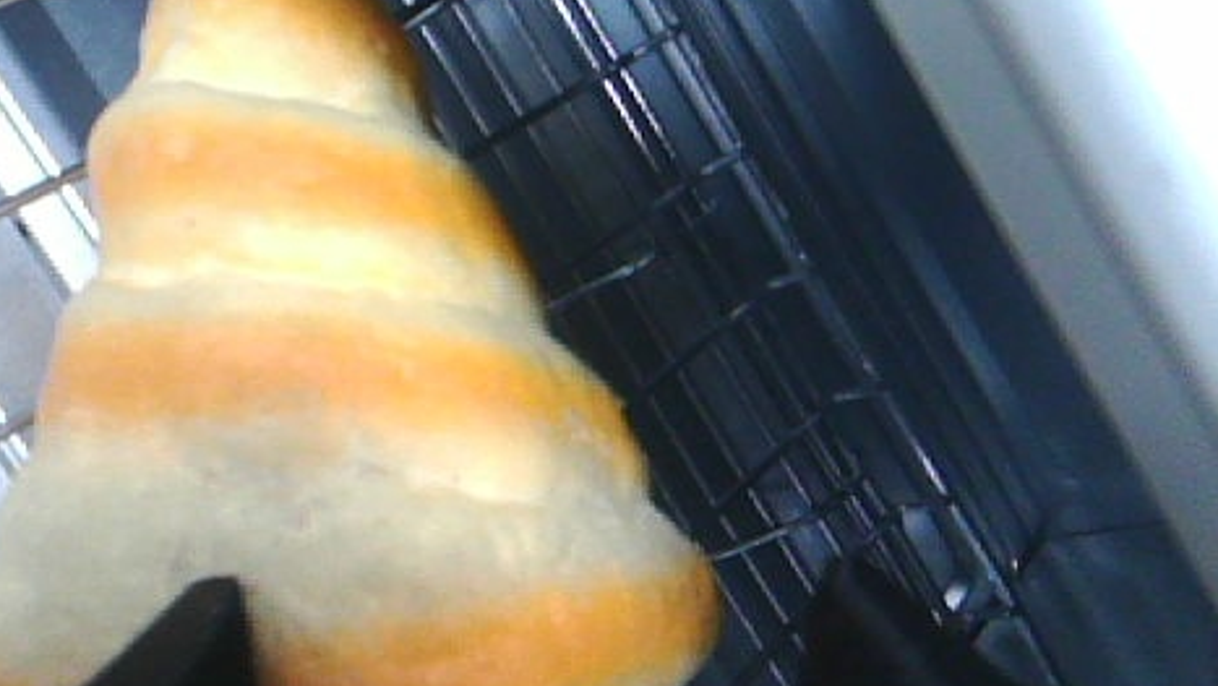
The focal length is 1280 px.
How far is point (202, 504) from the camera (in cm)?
11.9
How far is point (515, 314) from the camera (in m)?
0.14
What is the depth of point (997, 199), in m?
0.11
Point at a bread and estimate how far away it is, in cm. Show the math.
Location: (311, 395)
Endpoints: (42, 392), (706, 564)
Apparent span = sqrt((706 - 42)^2 + (564 - 392)^2) = 686 px
Physical span: about 6.9 cm
Distance = focal length * physical span / apparent span = 1280 * 6.9 / 686 = 12.9 cm
